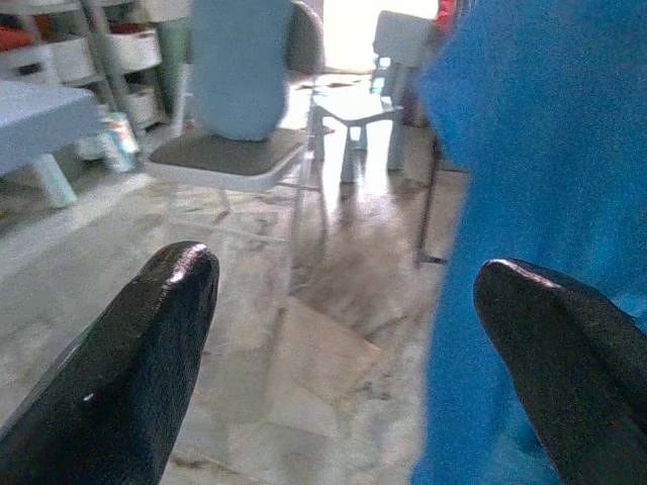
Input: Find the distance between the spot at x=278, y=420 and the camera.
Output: 90 centimeters
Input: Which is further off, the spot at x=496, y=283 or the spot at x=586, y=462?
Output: the spot at x=496, y=283
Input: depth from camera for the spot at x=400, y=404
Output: 94 centimeters
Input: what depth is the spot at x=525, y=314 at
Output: 8 centimeters
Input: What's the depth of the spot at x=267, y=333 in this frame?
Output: 108 centimeters
